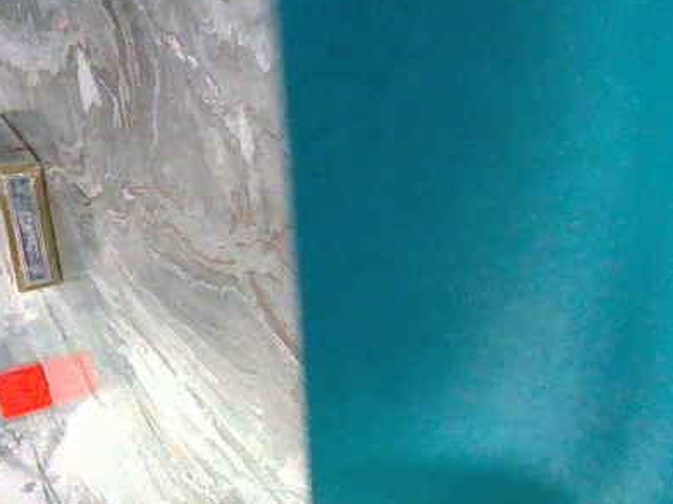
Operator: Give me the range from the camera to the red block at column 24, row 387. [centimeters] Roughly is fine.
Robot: 47 cm
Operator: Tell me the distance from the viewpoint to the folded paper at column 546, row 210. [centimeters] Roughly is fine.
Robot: 6 cm
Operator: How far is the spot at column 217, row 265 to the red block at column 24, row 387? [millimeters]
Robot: 383 mm
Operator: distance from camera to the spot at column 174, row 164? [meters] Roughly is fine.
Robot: 0.16 m
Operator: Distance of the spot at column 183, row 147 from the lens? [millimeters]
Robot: 150 mm
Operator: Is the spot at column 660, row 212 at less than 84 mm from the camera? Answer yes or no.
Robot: yes
